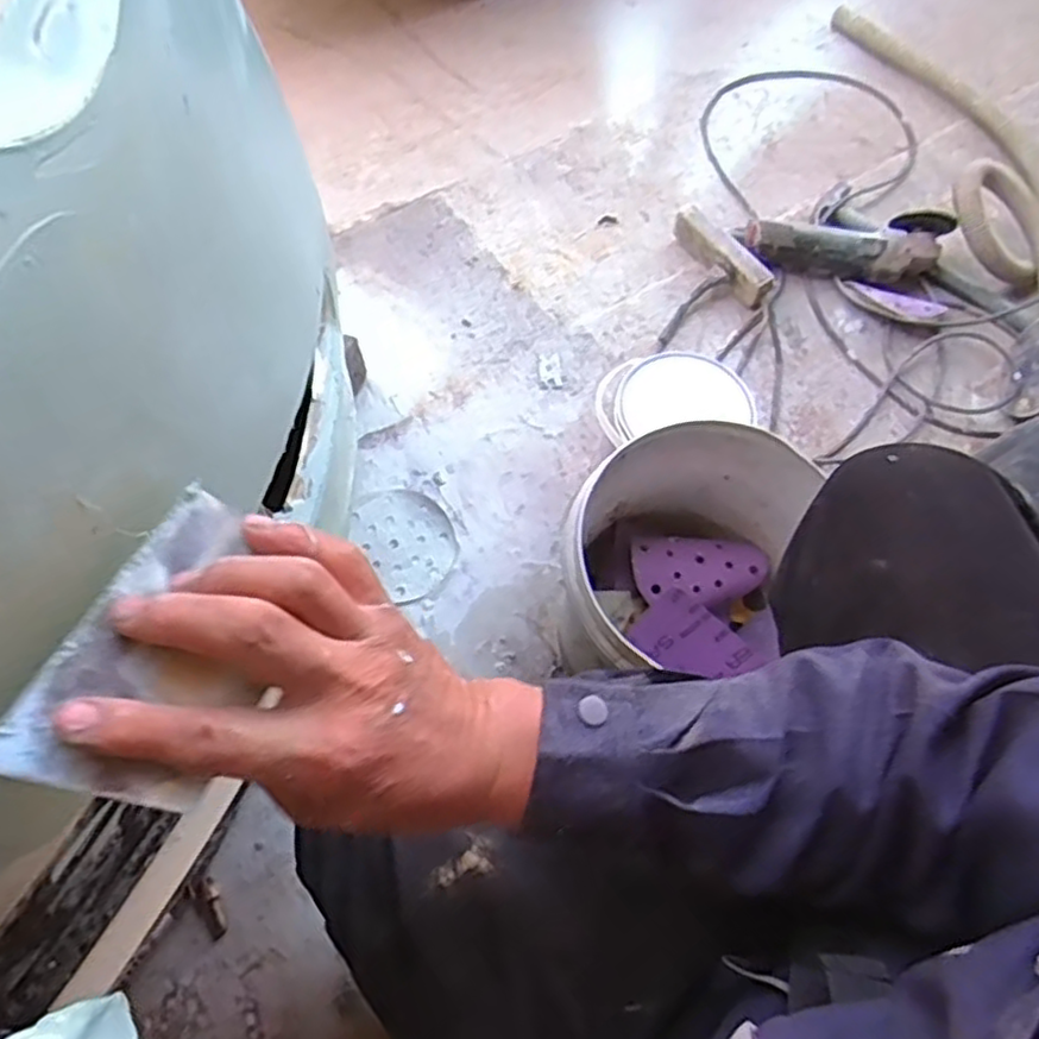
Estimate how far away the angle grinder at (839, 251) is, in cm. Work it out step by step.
Opposite edges: (739, 240), (940, 253)
True size: about 28.1 cm
Apparent size = sqrt((940 - 739)^2 + (253 - 240)^2) = 201 px
Focal length: about 800 px
Depth = focal length * true size / apparent size = 800 * 28.1 / 201 = 111.8 cm
